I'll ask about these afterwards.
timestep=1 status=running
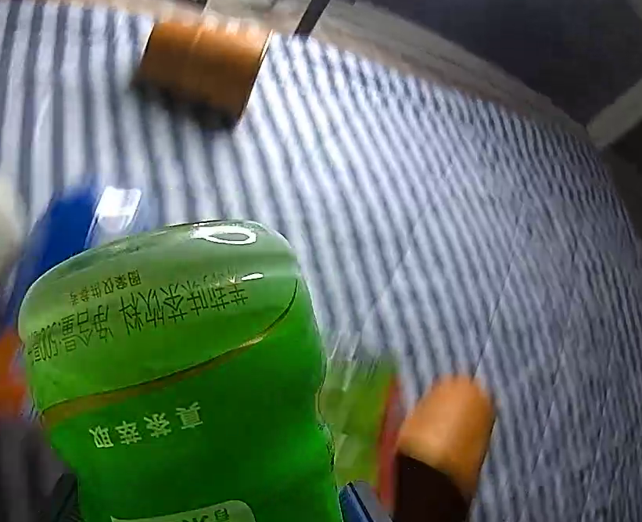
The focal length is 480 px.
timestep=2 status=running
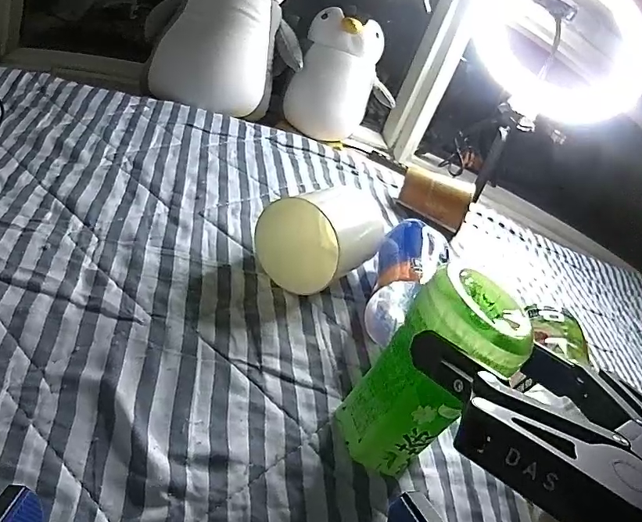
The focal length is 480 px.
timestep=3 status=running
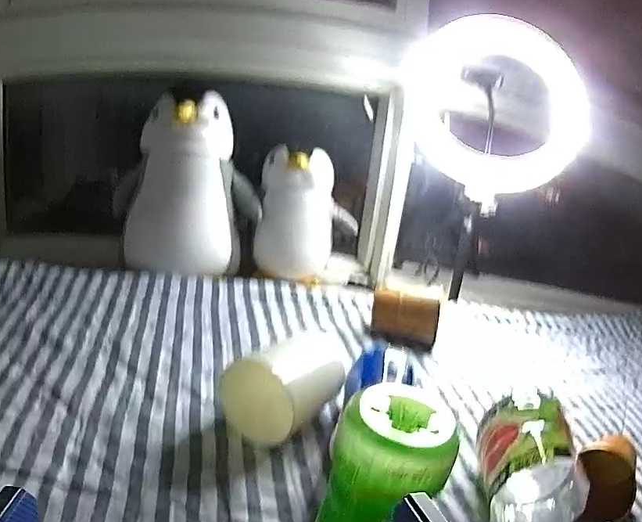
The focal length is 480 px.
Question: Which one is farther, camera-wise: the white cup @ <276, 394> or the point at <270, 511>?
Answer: The white cup @ <276, 394>, it's more distant.

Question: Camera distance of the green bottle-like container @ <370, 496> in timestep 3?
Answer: The green bottle-like container @ <370, 496> in timestep 3 sits about 21.6 centimeters away.

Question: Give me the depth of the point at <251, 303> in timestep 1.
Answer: 8.7 centimeters from the camera.

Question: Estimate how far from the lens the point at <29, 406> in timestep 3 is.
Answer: Maybe 33.6 centimeters.

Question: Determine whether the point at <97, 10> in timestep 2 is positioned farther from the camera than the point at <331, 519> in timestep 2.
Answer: yes

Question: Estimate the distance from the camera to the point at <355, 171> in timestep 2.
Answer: It's about 62.3 centimeters away.

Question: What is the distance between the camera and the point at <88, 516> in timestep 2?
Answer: About 17.2 centimeters.

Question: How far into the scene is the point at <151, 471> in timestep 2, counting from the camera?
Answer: The camera is 20.3 centimeters from the point at <151, 471> in timestep 2.

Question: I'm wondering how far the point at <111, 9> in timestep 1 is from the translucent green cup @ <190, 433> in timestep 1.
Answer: Just about 42.1 centimeters.

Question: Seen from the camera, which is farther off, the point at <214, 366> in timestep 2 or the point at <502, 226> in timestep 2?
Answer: The point at <502, 226> in timestep 2 sits farther back.

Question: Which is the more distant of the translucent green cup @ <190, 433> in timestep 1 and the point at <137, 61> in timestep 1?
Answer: The point at <137, 61> in timestep 1, by depth.

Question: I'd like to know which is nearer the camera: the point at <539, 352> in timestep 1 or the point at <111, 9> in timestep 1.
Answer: The point at <111, 9> in timestep 1 is the nearer one.

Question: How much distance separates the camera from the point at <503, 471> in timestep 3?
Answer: 30.0 centimeters or so.

